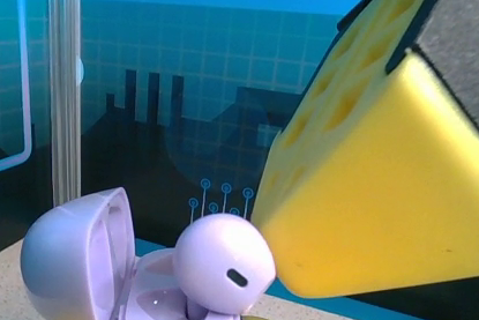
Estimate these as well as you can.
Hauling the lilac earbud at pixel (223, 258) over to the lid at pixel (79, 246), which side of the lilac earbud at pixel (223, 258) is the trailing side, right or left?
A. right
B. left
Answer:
A
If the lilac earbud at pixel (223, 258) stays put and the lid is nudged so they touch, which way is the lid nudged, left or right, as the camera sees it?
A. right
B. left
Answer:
A
